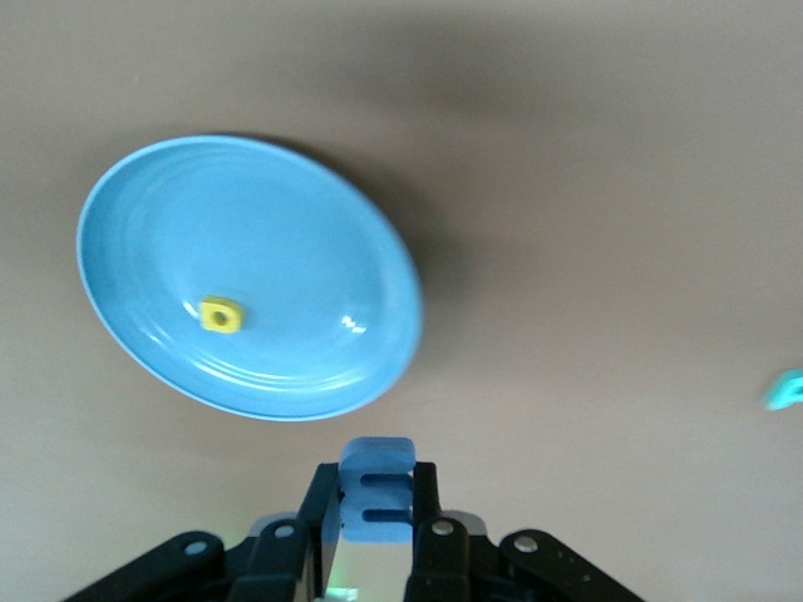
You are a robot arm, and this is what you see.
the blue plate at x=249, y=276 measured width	19.5 cm
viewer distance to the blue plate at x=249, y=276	29.8 cm
